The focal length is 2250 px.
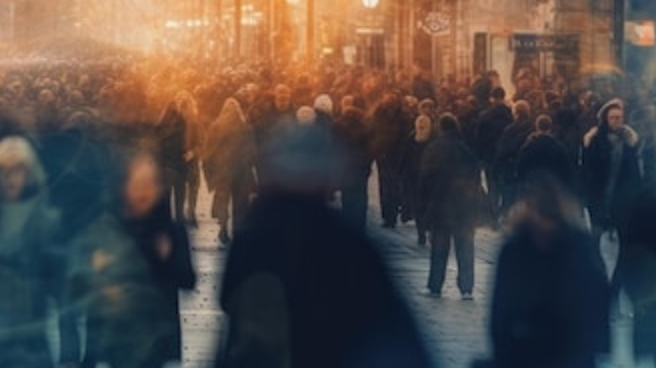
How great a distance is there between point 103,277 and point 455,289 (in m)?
11.1

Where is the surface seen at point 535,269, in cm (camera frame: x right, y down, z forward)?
(84, 34, 920)

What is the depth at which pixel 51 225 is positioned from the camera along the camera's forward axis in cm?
1020

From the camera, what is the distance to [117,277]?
10549 millimetres

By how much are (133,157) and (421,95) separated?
2532cm

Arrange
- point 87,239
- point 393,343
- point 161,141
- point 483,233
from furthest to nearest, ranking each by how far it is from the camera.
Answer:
point 483,233
point 161,141
point 87,239
point 393,343

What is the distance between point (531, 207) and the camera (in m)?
9.29

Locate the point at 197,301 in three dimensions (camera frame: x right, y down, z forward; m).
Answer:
(-1.16, 1.04, 20.03)

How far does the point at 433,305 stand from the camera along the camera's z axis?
1983cm

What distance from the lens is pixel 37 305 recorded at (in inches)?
382

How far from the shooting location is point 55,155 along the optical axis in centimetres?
1238

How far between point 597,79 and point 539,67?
5720 mm

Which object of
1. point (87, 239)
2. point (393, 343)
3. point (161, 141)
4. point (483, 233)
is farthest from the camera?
point (483, 233)

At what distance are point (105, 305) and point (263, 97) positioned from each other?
2136 centimetres

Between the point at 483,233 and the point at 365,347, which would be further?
the point at 483,233

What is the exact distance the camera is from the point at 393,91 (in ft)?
101

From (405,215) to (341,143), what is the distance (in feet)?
12.9

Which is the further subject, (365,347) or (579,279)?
(579,279)

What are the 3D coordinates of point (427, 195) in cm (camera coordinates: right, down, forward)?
(95, 11, 2172)

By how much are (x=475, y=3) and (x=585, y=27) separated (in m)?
14.2

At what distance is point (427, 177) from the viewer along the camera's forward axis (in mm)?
21139

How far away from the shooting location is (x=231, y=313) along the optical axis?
7668 millimetres

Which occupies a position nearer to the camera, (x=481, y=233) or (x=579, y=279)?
(x=579, y=279)
